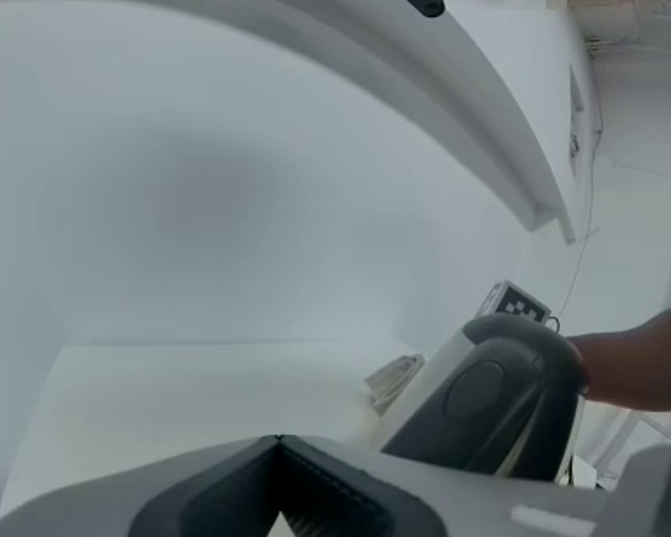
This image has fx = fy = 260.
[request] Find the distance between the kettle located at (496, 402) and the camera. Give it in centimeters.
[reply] 8.5 cm
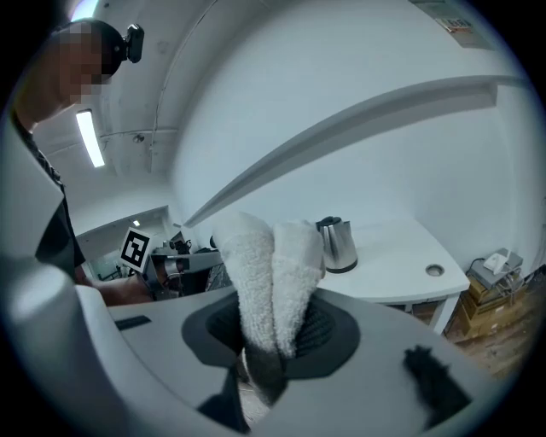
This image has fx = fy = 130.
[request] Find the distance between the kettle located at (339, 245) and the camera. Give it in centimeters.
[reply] 45.9 cm
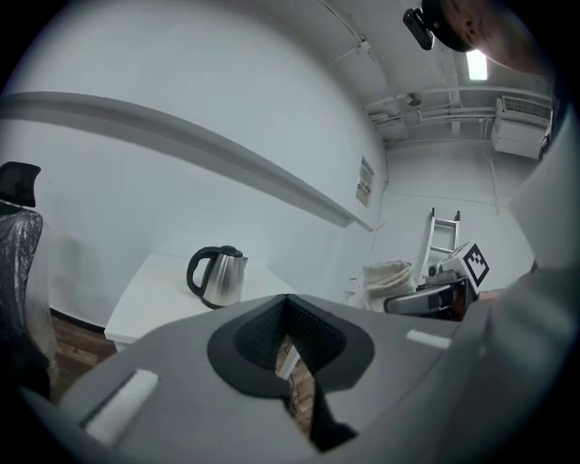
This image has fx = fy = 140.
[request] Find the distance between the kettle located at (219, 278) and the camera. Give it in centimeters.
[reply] 41.2 cm
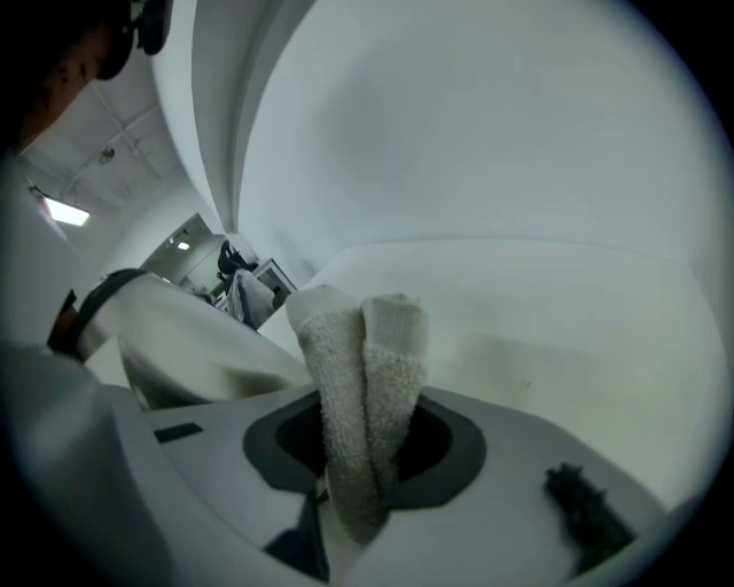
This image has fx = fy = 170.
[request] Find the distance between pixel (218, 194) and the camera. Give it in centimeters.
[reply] 101.3 cm
